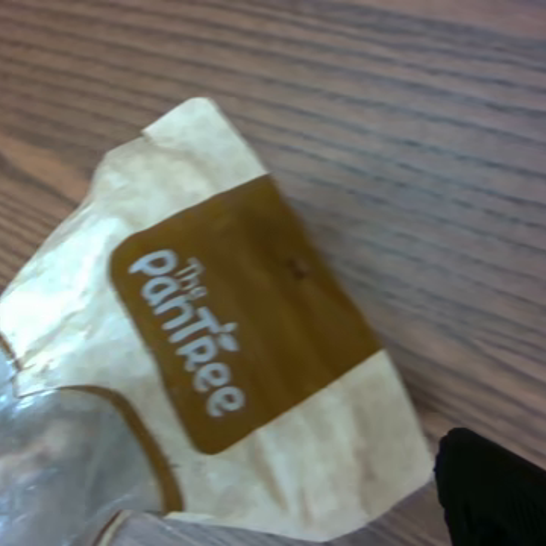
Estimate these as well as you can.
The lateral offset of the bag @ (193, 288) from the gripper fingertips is 3 mm left.
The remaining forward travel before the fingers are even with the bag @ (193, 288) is 60 mm.
